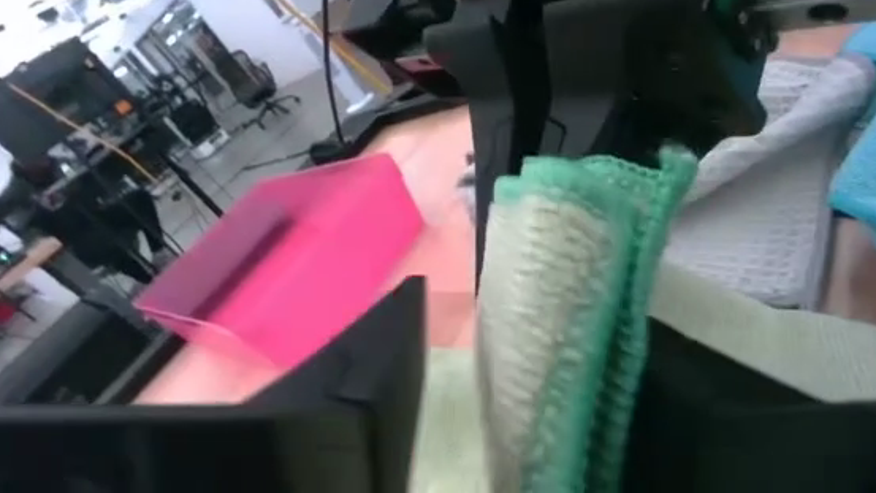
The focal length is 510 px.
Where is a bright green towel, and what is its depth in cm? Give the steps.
Location: (578, 213)
Opposite edges: (479, 295), (645, 335)
Span in the image = sqrt((645 - 479)**2 + (335 - 295)**2) = 171 px
Physical span ~ 2.4 cm
Depth = focal length * physical span / span in the image = 510 * 2.4 / 171 = 7.2 cm
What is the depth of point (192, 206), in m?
3.564
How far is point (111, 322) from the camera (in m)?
2.150
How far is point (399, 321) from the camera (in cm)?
8.2
